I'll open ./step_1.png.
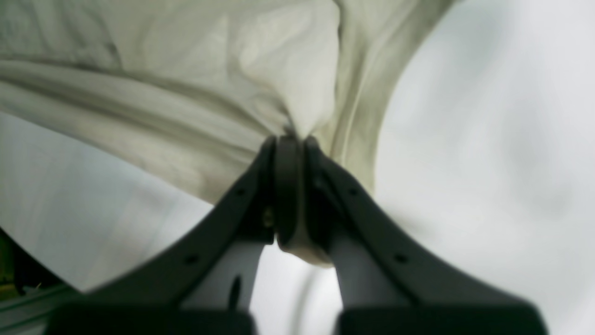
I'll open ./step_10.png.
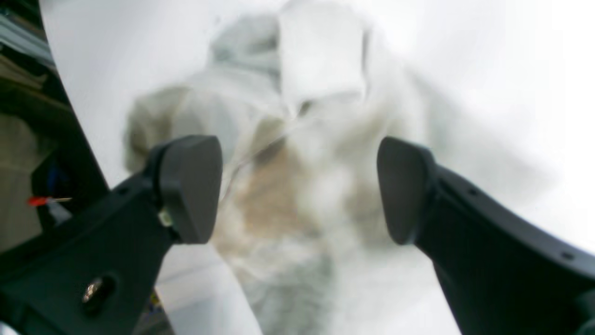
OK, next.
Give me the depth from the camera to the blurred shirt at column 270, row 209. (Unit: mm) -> approx. 213 mm
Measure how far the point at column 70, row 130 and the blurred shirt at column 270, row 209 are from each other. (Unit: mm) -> approx. 896 mm
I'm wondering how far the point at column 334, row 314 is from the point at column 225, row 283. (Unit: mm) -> approx. 95 mm
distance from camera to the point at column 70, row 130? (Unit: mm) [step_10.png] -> approx. 779 mm
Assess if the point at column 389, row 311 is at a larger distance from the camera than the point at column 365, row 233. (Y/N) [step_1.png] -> N
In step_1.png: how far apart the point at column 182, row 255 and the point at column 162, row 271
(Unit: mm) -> approx. 5 mm
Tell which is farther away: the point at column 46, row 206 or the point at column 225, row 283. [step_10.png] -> the point at column 46, row 206
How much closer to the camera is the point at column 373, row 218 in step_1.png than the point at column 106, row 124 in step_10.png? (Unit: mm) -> 200 mm
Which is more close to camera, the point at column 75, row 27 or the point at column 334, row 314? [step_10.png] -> the point at column 334, row 314
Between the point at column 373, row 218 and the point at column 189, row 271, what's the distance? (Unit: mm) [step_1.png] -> approx. 48 mm
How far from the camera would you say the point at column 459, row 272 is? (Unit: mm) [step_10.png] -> approx. 66 mm
